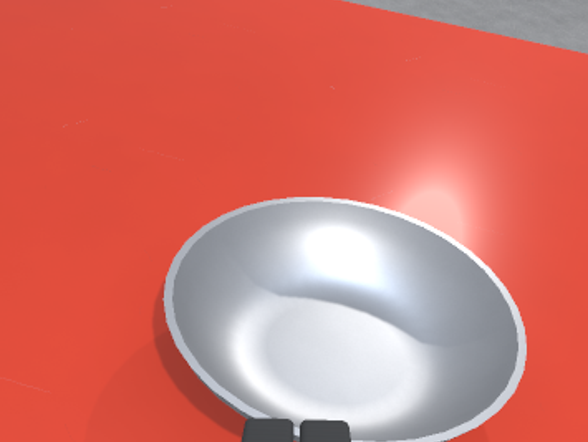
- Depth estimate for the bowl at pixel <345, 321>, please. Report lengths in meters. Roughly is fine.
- About 0.34 m
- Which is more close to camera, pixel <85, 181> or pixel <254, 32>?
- Pixel <85, 181>
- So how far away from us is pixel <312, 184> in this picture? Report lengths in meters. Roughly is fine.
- About 0.42 m
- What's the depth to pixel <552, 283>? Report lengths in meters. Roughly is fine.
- About 0.39 m
